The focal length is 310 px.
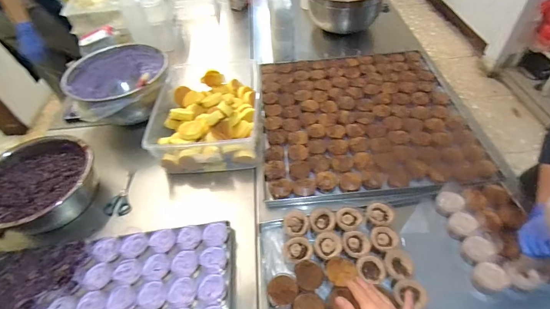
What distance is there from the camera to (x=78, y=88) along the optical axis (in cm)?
93.2

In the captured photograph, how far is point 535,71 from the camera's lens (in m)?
1.854

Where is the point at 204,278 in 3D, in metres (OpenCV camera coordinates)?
(-0.141, 0.249, 0.624)

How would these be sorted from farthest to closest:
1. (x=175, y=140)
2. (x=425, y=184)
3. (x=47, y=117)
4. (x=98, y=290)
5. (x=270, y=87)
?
(x=47, y=117) → (x=270, y=87) → (x=175, y=140) → (x=425, y=184) → (x=98, y=290)

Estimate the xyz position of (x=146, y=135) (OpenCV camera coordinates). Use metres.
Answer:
(-0.317, -0.046, 0.781)

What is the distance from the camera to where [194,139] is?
2.752 ft

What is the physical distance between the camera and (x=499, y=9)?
1.966 metres

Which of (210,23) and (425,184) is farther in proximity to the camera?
(210,23)

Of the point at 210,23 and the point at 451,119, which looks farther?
the point at 210,23

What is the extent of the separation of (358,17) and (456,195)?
82.1 centimetres

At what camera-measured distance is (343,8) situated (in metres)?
1.201

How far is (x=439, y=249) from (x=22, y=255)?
891mm

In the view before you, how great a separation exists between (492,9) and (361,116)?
1.873m

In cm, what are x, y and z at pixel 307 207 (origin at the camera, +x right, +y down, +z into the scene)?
(8.4, 13.2, 77.1)

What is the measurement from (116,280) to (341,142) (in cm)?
61.2

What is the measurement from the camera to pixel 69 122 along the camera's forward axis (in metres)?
1.065

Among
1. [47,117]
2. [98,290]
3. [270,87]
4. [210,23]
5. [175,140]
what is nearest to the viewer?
[98,290]

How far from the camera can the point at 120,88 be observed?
3.514 ft

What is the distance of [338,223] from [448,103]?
572 mm

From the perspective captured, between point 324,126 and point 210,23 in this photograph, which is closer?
point 324,126

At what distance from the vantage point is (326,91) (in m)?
0.990

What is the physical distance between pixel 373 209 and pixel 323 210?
113 millimetres

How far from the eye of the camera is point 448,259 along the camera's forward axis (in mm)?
635
